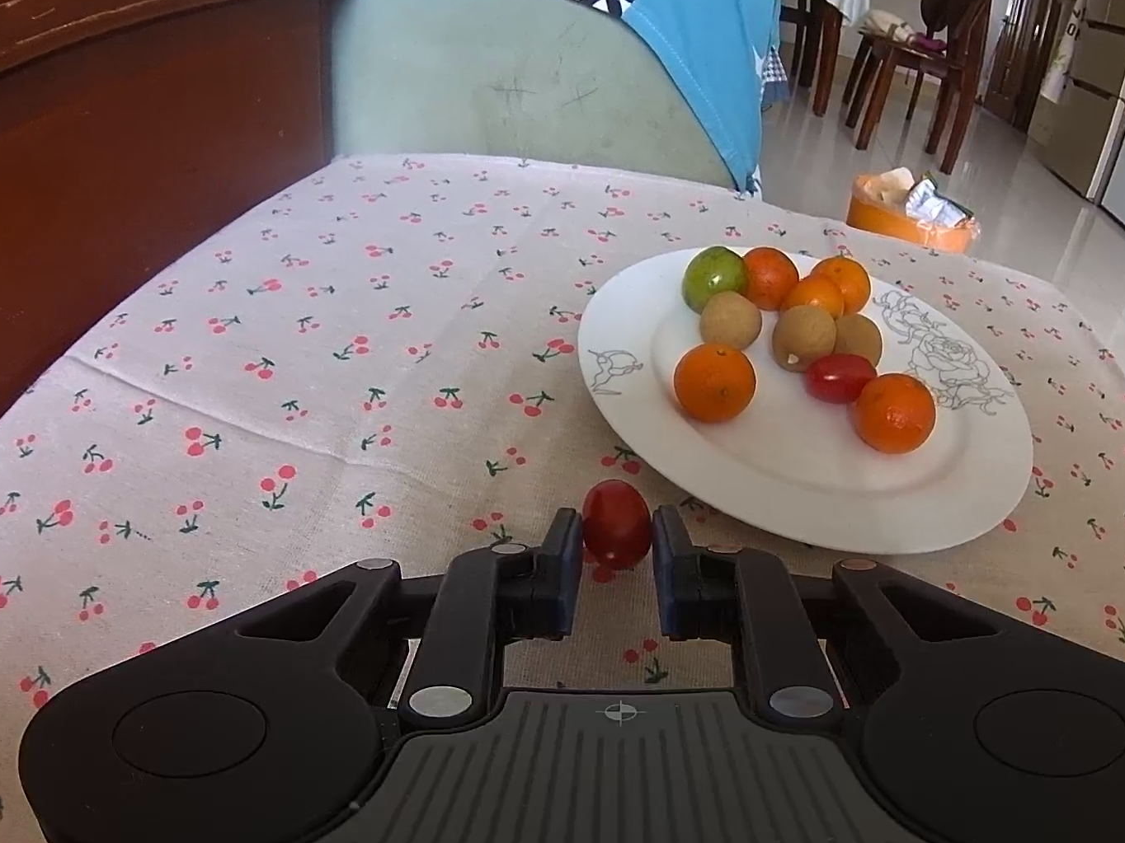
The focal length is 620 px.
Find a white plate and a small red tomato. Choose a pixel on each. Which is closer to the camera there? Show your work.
White plate: pixel (829, 489), depth ≈ 20.3 cm
Small red tomato: pixel (614, 522), depth ≈ 14.3 cm
Compare the depths: 14.3 < 20.3
Closer to the camera: small red tomato
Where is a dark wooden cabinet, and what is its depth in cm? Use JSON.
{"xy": [127, 135], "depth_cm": 22.4}
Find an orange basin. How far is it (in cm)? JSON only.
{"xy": [912, 212], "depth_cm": 75.5}
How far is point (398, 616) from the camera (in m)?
0.09
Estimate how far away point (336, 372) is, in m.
0.23
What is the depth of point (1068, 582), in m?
0.18
